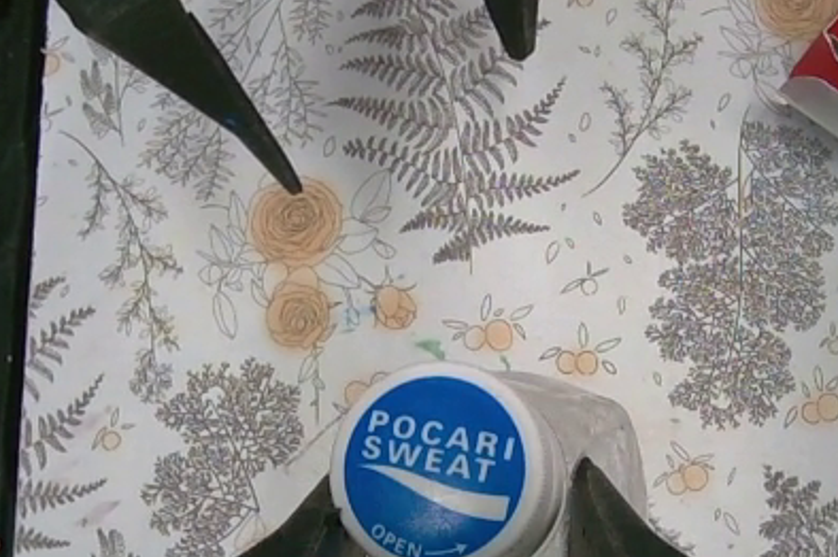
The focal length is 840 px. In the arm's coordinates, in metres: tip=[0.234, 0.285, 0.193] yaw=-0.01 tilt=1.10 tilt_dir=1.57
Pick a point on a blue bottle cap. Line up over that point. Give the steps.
Blue bottle cap: at (447, 470)
Where the gripper would land: (471, 484)
Offset right in the picture ≈ -0.002 m
Offset up in the picture ≈ -0.003 m
Picture right, in the arm's axes = (cos(yaw), sin(yaw)) = (cos(-0.01), sin(-0.01)) = (1.000, -0.010)
Picture up, in the arm's axes = (-sin(yaw), cos(yaw)) = (0.010, 1.000)
Move = offset right × picture right + offset up × picture up = -0.002 × (1.000, -0.010) + (-0.003) × (0.010, 1.000) = (-0.002, -0.003) m
Target = tip + move = (0.234, 0.285) + (-0.002, -0.003) = (0.232, 0.282) m
Distance to move = √((-0.002)² + (-0.003)²) = 0.004 m
Lined up to begin with (within 0.02 m)? 0.004 < 0.02, so yes
